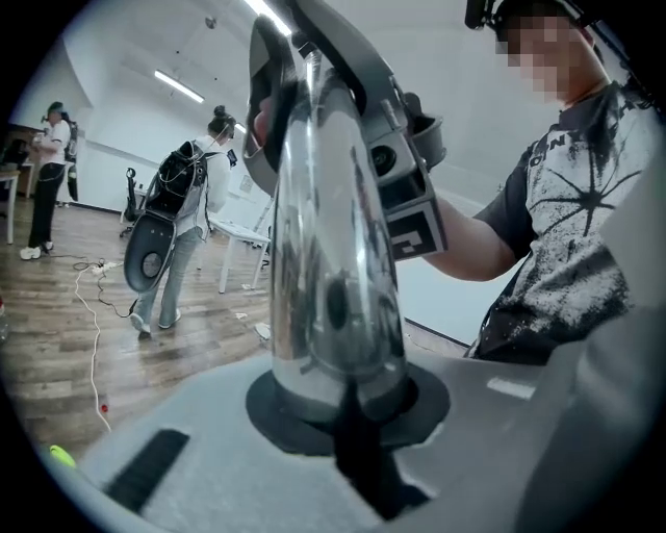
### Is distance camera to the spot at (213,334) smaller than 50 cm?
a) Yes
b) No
b

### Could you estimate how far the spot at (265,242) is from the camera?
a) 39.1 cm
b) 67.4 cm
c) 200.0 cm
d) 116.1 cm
c

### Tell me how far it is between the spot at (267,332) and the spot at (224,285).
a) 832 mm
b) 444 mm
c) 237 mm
a

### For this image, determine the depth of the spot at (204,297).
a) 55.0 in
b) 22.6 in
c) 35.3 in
a

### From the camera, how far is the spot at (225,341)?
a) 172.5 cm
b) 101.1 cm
b

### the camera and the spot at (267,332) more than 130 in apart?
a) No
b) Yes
a

